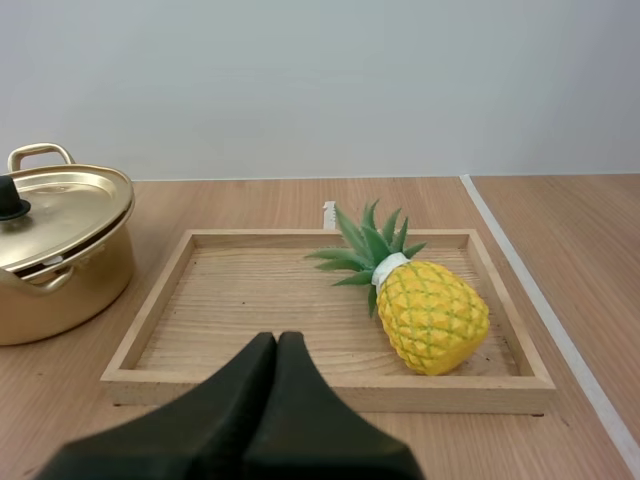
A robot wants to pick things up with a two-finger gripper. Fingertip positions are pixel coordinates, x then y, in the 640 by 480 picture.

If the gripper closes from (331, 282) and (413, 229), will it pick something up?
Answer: No

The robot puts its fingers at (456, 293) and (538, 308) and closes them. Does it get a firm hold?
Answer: Yes

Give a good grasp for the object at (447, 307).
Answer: [[360, 304], [490, 317]]

